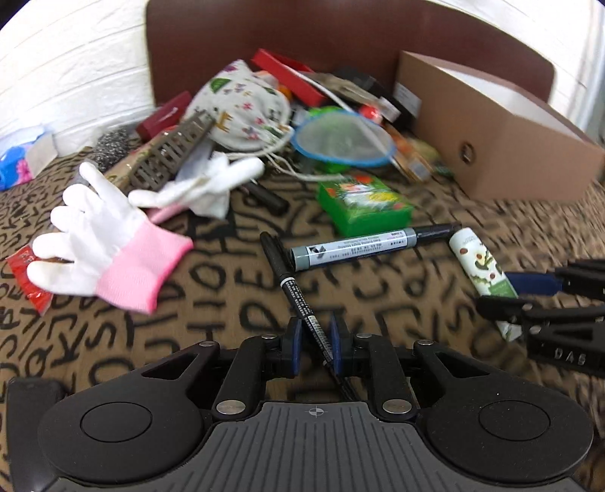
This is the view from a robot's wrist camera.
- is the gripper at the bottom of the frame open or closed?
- Partly open
- Tell me the distance from the viewpoint to the surface at x=286, y=80. Roughly is fine. Answer in a sentence.
- The distance from the camera to the surface at x=286, y=80 comes out to 28 cm.
- When you look at this photo, can you tell me which of the two, the surface at x=461, y=46 or the thin black pen located at x=293, y=288, is positioned farther away from the camera that took it? Answer in a sentence.
- Of the two, the surface at x=461, y=46 and the thin black pen located at x=293, y=288, the farther is the surface at x=461, y=46.
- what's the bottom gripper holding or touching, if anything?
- A thin black pen lies between its fingers, but I can't tell if they're touching it.
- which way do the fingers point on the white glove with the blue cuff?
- The cuff is pink, not blue; fingers point left
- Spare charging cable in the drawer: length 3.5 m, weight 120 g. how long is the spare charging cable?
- The spare charging cable is 3.5 m long.
- Looking at this photo, what's the depth of the surface at x=308, y=353? Roughly is fine. Answer in a sentence.
- The surface at x=308, y=353 has a depth from the camera of 15 cm.
